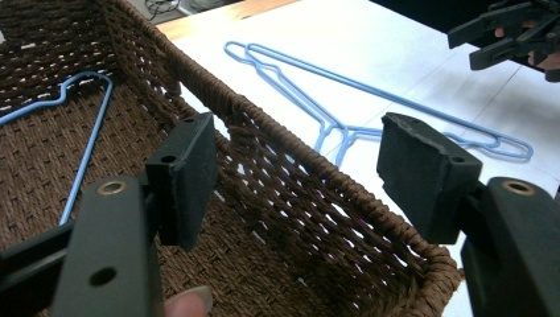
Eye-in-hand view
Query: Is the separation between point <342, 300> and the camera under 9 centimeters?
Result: no
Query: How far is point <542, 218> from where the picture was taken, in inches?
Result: It's about 2.4 inches away.
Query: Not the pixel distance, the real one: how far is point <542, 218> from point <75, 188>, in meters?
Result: They're about 0.296 meters apart.
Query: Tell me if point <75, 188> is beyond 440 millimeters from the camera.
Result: no
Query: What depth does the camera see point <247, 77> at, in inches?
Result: I'd say 15.4 inches.
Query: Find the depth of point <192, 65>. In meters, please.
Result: The depth is 0.206 meters.
